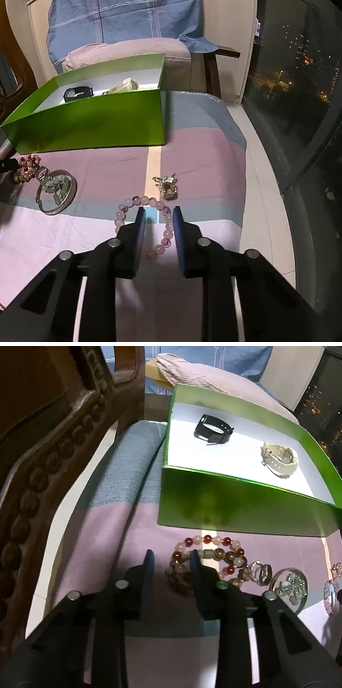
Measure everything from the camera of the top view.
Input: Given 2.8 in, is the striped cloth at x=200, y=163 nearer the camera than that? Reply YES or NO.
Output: NO
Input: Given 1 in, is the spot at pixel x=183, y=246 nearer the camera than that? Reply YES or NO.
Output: NO
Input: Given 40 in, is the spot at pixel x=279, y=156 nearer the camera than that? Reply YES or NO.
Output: YES
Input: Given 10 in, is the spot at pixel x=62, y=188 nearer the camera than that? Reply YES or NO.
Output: YES
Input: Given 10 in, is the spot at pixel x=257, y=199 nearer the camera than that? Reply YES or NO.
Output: NO
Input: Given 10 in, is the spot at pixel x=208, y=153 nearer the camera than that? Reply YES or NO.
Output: YES
